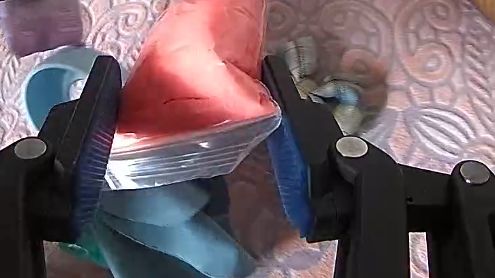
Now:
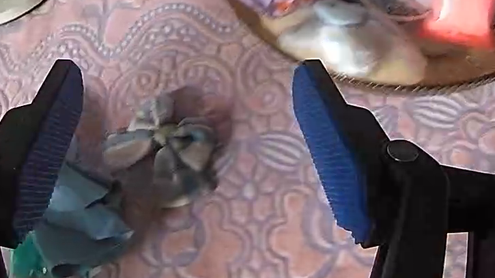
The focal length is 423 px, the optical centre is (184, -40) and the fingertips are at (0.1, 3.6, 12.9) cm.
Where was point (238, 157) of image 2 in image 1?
[391, 132]
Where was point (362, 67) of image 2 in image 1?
out of view
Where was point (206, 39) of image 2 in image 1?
out of view
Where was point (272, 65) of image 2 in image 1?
[438, 25]
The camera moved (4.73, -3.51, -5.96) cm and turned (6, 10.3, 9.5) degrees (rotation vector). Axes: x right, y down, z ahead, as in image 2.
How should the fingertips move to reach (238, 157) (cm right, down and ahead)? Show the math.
Same point in image 1: (391, 132)
Lens distortion: too large to triangulate
Depth ≈ 23.7 cm
Right of the camera ≈ 3.3 cm
Down from the camera ≈ 12.1 cm
From the fingertips = (right, down, depth) - fingertips = (3.3, 12.1, 23.7) - (0.1, 3.6, 12.9) = (3.2, 8.5, 10.8) cm
Is that point where the fingertips would close? no
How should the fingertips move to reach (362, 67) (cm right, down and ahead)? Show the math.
Same point in image 1: out of view, so can't triangulate
Depth ≈ 17.8 cm
Right of the camera ≈ 8.2 cm
Down from the camera ≈ 4.9 cm
From the fingertips = (right, down, depth) - fingertips = (8.2, 4.9, 17.8) - (0.1, 3.6, 12.9) = (8.1, 1.3, 4.9) cm
Is that point where the fingertips would close? no
